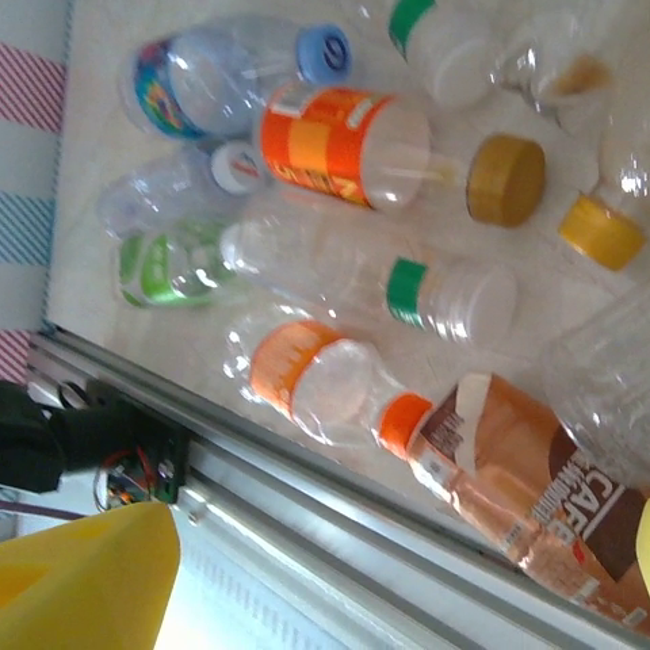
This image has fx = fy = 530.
Question: To point the jaws dead-on at the metal rail at pixel (310, 530), how much should they move horizontally and vertically in the gripper frame? Answer in a sentence.
Answer: The sideways and vertical offset from the gripper's axis to the metal rail at pixel (310, 530) is 5.9 cm left and 20.3 cm down.

Question: gap between jaw tips and the brown coffee bottle at pixel (539, 489)? Answer in a sentence.
Answer: The gap from the gripper tips to the brown coffee bottle at pixel (539, 489) is around 11.6 cm.

Question: How much does the wrist need to advance for the fingertips to be even with the metal rail at pixel (310, 530)? Answer in a sentence.
Answer: The metal rail at pixel (310, 530) lies ahead of the gripper tips, along the gripper axis, by 18.7 cm.

